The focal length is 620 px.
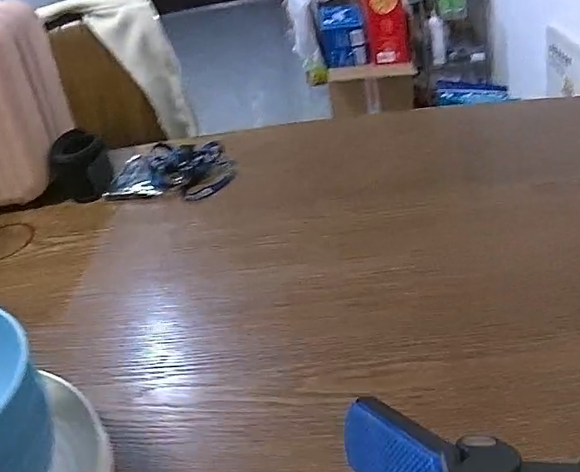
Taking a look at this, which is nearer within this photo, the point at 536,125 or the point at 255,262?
the point at 255,262

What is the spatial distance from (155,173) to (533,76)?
4.772 ft

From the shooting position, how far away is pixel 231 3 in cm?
476.6

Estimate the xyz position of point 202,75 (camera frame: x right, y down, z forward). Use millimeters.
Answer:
(-472, -912, 3397)

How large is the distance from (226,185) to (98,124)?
341 mm

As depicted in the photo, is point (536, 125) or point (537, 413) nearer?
point (537, 413)

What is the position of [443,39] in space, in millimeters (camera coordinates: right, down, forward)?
(579, -697, 2113)

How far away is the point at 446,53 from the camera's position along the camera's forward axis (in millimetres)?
2170

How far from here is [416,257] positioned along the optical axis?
52.7 cm

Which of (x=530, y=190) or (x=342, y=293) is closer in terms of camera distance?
(x=342, y=293)

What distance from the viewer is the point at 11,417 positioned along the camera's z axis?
0.262 meters

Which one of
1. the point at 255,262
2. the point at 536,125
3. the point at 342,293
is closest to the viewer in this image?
the point at 342,293

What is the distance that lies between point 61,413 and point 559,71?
1544mm

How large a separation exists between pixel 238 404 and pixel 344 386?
2.94 inches

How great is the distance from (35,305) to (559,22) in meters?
1.472

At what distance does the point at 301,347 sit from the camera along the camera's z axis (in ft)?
1.494

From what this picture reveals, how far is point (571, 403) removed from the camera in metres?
0.376

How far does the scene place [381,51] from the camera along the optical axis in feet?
6.533

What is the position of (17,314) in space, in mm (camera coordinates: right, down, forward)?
(-250, 73, 527)

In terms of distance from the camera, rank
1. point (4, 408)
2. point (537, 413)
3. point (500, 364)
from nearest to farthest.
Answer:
point (4, 408), point (537, 413), point (500, 364)

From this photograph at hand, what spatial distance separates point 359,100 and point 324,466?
1.849 meters

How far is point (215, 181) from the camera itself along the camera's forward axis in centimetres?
68.2

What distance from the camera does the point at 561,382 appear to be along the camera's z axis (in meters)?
0.393
